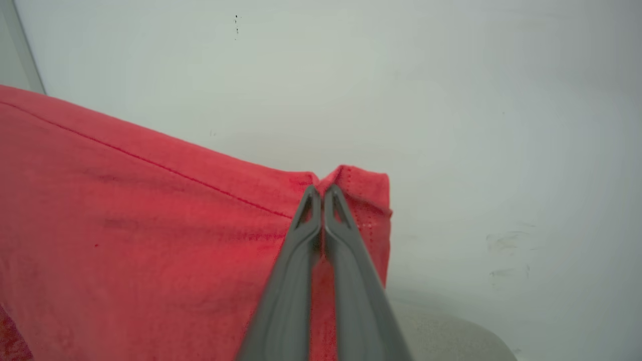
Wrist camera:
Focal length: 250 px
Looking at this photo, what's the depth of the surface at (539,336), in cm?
I'd estimate 60.0 centimeters.
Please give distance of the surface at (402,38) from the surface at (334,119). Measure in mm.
Straight line: 195 millimeters.
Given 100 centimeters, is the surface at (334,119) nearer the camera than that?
Yes
